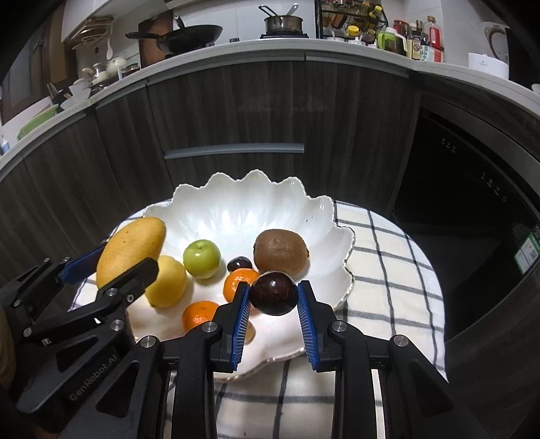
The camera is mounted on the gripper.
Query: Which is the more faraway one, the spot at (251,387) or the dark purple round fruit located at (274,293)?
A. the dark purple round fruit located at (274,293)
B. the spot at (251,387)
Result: B
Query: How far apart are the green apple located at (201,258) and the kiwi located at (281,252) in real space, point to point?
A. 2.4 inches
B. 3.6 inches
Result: B
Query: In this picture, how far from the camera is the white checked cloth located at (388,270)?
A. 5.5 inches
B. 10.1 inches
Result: B
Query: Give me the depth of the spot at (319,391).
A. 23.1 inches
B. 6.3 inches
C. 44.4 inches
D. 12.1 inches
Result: B
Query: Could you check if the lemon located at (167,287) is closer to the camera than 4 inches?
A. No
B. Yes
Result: A
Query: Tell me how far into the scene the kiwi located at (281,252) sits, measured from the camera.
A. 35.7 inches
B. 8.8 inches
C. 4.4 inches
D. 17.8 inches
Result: B
